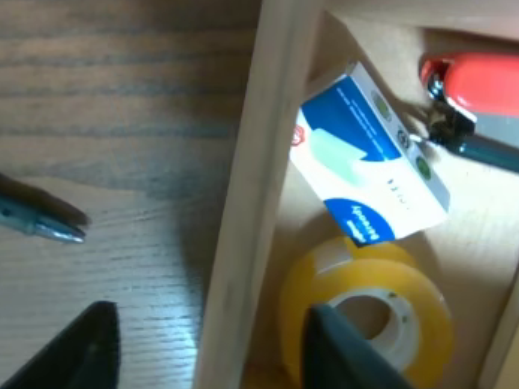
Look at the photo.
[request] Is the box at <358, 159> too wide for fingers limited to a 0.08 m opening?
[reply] no
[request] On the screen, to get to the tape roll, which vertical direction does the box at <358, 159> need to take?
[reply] down
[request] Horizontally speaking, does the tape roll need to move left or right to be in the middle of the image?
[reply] left
